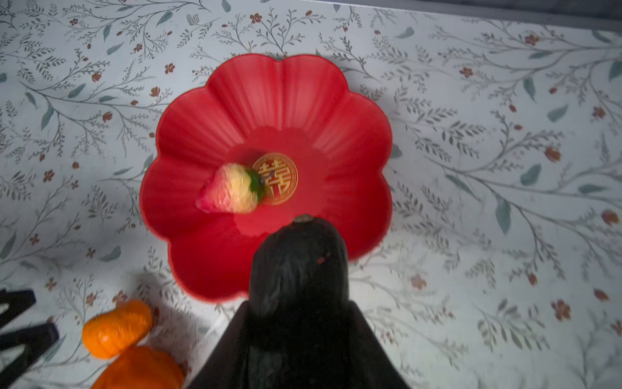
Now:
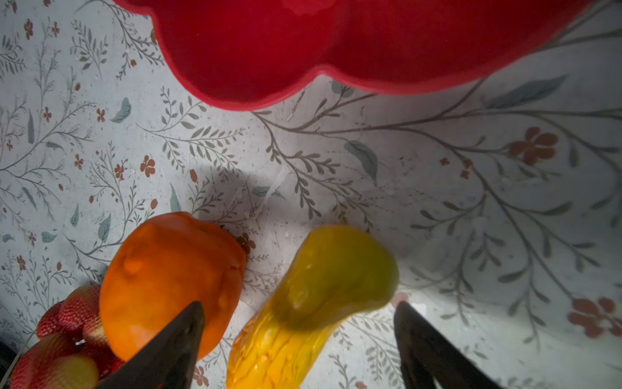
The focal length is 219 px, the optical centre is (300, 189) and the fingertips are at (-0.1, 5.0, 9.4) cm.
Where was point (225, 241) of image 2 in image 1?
[167, 364]
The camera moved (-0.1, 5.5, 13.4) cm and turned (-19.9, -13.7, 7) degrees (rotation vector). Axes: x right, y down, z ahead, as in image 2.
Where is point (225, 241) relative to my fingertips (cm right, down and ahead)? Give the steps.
Same point in image 1: (167, 364)
Lens distortion: small, but non-square pixels can throw off triangulation
Estimated depth ≈ 13.8 cm
Right of the camera ≈ -4.7 cm
Down from the camera ≈ 3.1 cm
From the fingertips = (right, down, depth) − fingertips = (-4.7, 3.1, 13.8) − (-0.1, 5.0, 9.4) = (-4.6, -1.9, 4.4) cm
Would the fingertips close on that exact spot? no
